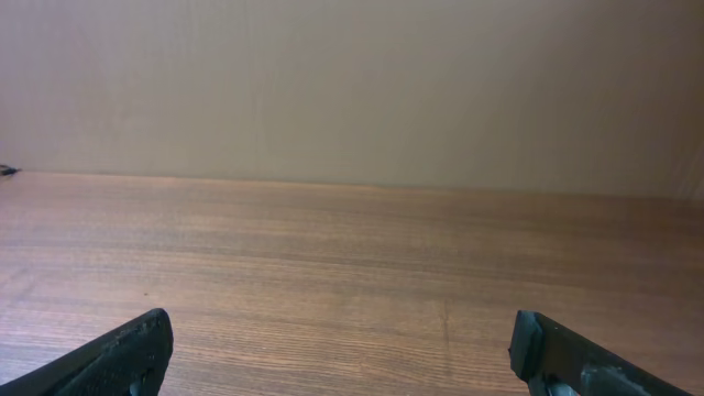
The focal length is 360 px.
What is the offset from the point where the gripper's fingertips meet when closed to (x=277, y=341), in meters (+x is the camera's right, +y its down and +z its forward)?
(-0.064, 0.097, 0.229)

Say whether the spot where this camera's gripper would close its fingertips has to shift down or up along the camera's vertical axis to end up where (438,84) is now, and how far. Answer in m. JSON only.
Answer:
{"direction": "up", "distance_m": 0.211}

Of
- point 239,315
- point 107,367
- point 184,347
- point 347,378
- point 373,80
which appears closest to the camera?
point 107,367

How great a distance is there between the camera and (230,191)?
613 millimetres

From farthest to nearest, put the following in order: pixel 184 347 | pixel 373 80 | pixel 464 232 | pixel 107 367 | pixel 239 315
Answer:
pixel 373 80 → pixel 464 232 → pixel 239 315 → pixel 184 347 → pixel 107 367

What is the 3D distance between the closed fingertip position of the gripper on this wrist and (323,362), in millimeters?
237

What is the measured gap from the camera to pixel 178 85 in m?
0.59

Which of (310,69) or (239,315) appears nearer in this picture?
(239,315)

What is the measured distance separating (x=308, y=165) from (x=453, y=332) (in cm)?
39.2

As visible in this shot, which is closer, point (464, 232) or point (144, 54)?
point (464, 232)

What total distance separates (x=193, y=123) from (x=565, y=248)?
0.61 meters

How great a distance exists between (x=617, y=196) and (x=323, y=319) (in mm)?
559

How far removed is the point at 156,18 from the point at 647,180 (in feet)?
2.74

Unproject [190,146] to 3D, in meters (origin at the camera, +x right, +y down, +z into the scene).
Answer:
(-0.284, -0.091, 0.641)

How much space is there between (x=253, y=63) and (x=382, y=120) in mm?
225

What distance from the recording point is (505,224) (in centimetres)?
51.7

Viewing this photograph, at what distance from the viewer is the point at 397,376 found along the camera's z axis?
0.29 m

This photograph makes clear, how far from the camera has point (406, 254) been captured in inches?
17.69

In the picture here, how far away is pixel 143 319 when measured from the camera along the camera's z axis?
83 millimetres

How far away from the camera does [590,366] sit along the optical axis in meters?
0.07

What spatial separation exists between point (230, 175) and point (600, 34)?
626mm

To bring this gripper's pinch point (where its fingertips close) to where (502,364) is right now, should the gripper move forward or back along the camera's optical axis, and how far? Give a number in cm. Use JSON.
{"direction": "forward", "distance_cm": 20.8}

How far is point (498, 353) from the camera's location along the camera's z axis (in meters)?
0.31

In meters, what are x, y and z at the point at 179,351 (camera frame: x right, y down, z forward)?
(-0.149, 0.136, 0.313)

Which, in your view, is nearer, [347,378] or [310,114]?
[347,378]

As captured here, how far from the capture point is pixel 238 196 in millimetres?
595

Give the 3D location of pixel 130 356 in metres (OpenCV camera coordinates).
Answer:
(-0.047, 0.034, 0.076)
